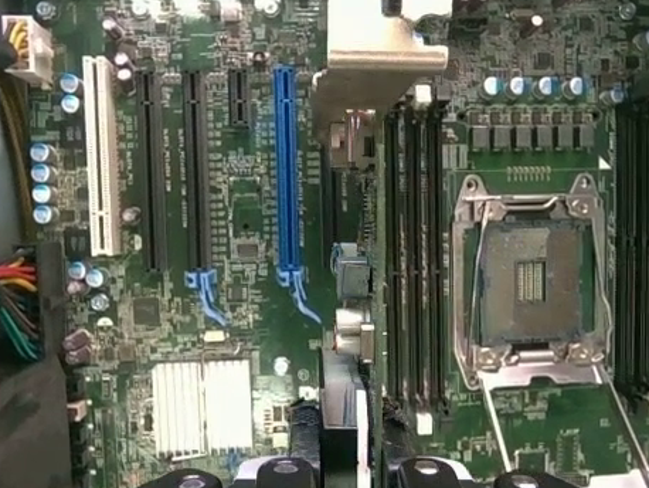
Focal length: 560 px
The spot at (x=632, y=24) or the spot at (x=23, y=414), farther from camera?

The spot at (x=632, y=24) is the farther one.

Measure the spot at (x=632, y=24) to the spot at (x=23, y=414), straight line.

Roughly 314mm.

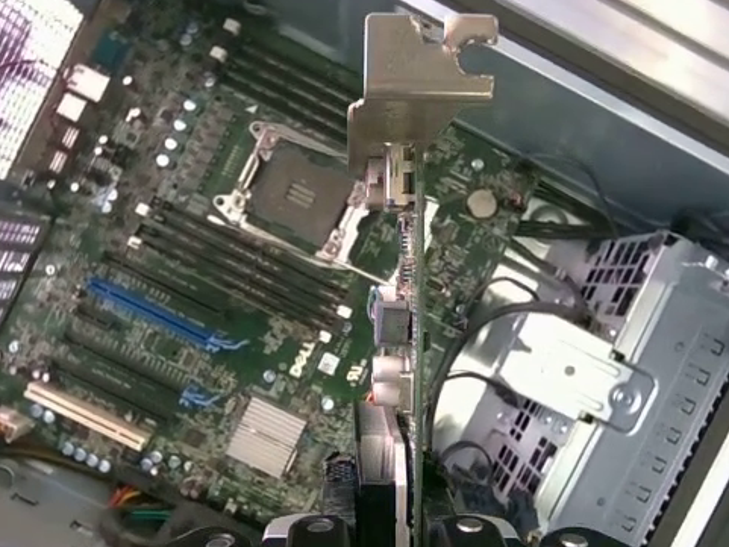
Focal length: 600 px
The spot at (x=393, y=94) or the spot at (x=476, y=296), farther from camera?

The spot at (x=476, y=296) is the farther one.

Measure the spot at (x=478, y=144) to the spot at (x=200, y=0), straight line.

Roughly 211mm.

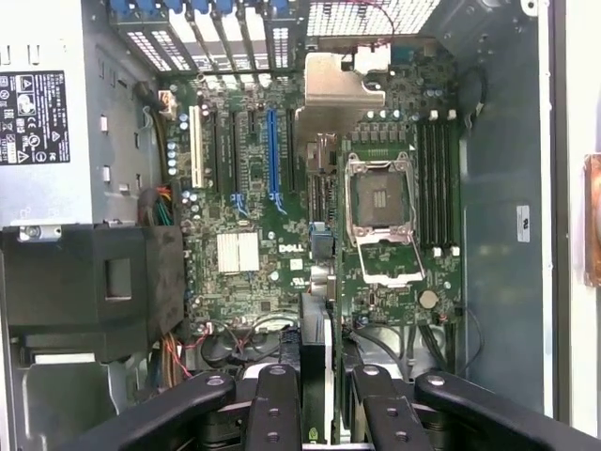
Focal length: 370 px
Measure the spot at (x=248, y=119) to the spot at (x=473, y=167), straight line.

Roughly 245mm.

